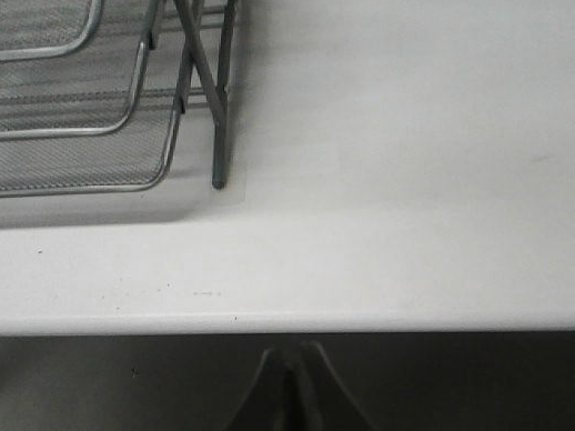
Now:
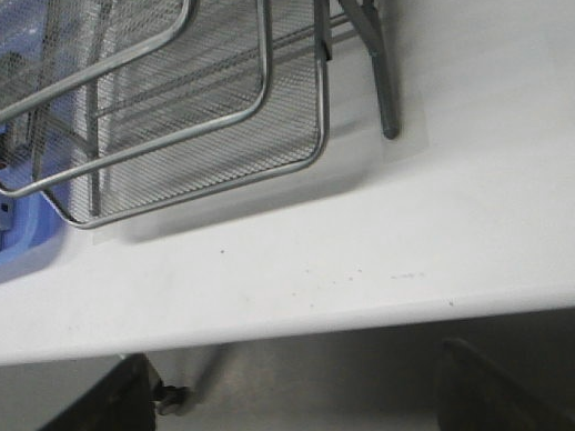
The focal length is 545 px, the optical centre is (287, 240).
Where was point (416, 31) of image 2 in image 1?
[252, 117]
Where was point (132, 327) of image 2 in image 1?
out of view
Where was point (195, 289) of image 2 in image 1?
[4, 281]
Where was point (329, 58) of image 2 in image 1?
[183, 112]
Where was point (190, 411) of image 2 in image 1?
out of view
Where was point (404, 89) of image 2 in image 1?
[234, 156]
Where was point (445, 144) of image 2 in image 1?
[256, 203]
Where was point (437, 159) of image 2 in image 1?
[248, 212]
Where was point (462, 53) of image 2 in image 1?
[280, 142]
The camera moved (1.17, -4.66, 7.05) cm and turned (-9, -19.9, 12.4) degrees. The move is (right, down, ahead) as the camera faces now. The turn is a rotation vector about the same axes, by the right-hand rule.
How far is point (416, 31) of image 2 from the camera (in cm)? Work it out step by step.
Same point in image 1: (252, 117)
Lens distortion: small
Without the rotation = (252, 117) rotated by (9, 19.9, -12.4) degrees = (409, 7)
Disparity in y = 7 - 31 = -24 px
Pixels from centre = 7 - 240 = -233 px
Depth = (focal length × move down - pixels from centre × move ahead) / disparity = (545 × (-4.66) - (-233) × 7.05) / (-24) = (-2539.7 - (-1642.65)) / (-24) = -897.05 / (-24) = 37.4 cm
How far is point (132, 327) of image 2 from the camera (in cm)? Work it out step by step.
Same point in image 1: out of view, so can't triangulate
Estimated depth ≈ 43.9 cm
